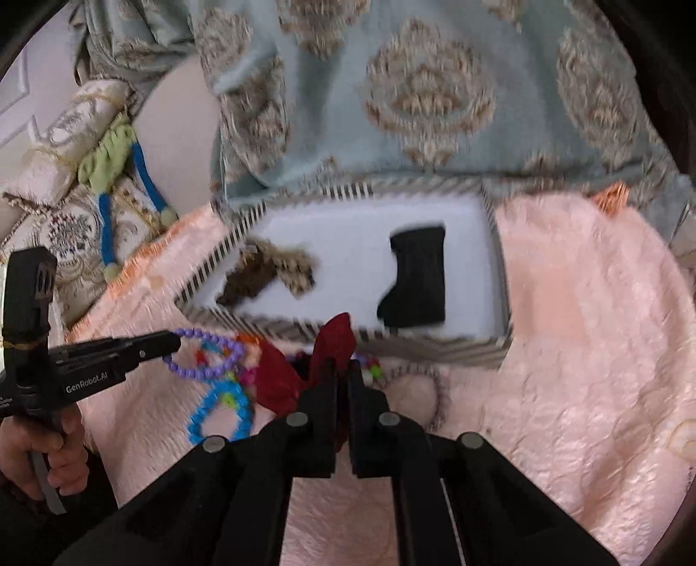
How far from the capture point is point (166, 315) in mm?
311

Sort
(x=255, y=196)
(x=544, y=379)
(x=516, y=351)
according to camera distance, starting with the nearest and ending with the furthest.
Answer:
1. (x=544, y=379)
2. (x=516, y=351)
3. (x=255, y=196)

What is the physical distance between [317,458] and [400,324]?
0.135 metres

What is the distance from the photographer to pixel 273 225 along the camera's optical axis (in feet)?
1.321

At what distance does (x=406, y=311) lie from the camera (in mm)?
185

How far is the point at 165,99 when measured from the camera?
0.505m

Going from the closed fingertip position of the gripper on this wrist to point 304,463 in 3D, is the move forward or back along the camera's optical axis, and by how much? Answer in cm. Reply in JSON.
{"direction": "back", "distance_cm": 6.4}

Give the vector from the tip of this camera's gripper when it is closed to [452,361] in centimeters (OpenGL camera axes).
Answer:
(7.6, -0.6, -3.2)

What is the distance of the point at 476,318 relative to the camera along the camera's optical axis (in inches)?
7.32

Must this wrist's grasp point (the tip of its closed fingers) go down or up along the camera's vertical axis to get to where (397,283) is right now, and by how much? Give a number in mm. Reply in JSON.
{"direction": "up", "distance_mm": 47}

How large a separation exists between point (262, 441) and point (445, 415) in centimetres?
12.1

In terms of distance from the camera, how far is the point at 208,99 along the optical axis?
0.462 m

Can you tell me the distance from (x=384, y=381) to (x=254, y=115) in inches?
20.34

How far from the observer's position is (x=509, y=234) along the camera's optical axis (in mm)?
246

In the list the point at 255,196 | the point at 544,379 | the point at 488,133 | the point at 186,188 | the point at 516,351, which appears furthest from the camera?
the point at 186,188

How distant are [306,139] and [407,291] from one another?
36.0 cm

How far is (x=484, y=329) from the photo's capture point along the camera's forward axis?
178 millimetres

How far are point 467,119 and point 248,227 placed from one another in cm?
36.1

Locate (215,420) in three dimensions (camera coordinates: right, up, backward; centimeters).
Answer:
(-9.7, -9.9, -18.2)

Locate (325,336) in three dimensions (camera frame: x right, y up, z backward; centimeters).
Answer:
(-0.5, -2.0, -13.3)

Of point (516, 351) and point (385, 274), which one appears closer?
point (516, 351)

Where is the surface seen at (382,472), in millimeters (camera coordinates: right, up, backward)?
(13, -50, -64)

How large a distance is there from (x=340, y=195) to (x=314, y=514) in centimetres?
35.8

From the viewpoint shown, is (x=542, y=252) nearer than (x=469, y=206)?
Yes

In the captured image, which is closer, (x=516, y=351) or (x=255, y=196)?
(x=516, y=351)

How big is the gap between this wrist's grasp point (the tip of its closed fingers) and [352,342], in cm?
1.6

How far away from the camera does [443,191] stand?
11.58 inches
